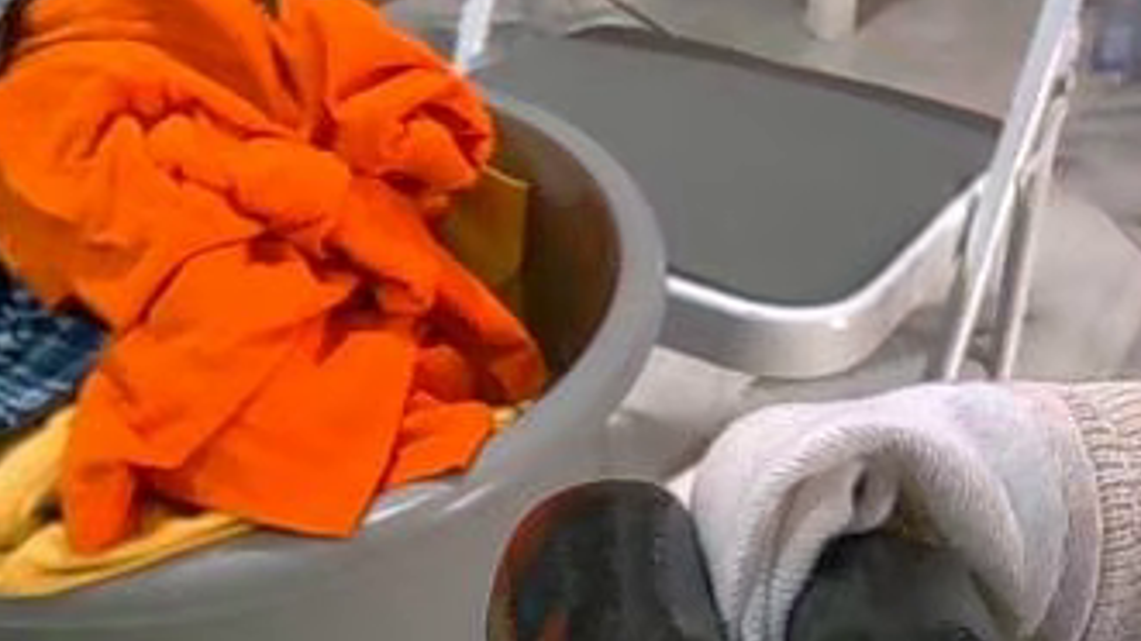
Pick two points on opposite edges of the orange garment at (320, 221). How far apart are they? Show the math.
True size ≈ 13.6 cm
Edge pixels: (44, 299), (476, 177)
Size in the image = √((476 − 44)² + (299 − 177)²) = 449 px
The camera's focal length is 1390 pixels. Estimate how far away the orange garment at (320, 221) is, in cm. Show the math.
Depth = focal length × true size ÷ size in the image = 1390 × 13.6 ÷ 449 = 42.1 cm
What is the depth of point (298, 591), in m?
0.372
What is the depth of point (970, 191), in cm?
89.2
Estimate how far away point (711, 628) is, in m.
0.081
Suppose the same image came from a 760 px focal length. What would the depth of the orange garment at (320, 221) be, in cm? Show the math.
Depth = focal length × true size ÷ size in the image = 760 × 13.6 ÷ 449 = 23.0 cm
